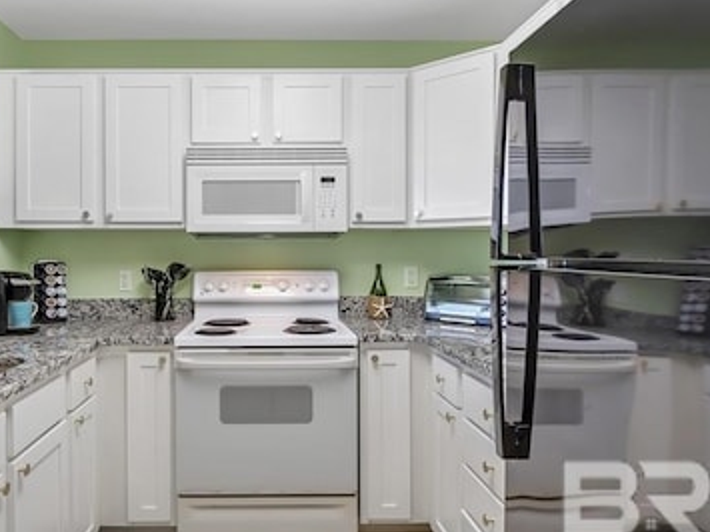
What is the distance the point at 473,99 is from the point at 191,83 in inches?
52.5

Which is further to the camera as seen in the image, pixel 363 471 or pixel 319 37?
pixel 319 37

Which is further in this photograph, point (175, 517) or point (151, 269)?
point (151, 269)

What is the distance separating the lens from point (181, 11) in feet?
8.63

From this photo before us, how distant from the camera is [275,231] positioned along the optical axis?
9.17ft

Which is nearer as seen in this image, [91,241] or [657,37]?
[657,37]

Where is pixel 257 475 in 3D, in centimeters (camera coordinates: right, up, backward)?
(-43, -89, -245)

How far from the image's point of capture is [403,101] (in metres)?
2.92

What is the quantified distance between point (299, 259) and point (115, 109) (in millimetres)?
1216

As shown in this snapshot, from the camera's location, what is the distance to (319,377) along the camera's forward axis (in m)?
2.48

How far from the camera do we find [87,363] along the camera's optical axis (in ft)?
7.45

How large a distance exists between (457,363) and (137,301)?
172 cm

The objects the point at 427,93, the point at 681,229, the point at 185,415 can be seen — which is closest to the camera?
the point at 681,229

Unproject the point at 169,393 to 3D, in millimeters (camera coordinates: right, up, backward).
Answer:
(-825, -560, -2477)

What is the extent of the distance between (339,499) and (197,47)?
2.37 metres

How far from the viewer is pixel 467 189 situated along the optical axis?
2.80 m

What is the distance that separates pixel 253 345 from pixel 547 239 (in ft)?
5.25

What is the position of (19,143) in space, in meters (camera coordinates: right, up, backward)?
(-1.64, 0.60, -2.62)

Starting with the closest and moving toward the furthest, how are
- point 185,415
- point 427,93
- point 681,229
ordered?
point 681,229 < point 185,415 < point 427,93

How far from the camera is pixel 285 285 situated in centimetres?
305

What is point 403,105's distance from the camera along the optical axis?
9.59 ft

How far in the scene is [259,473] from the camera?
2.45 m

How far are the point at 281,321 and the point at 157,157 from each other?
40.6 inches
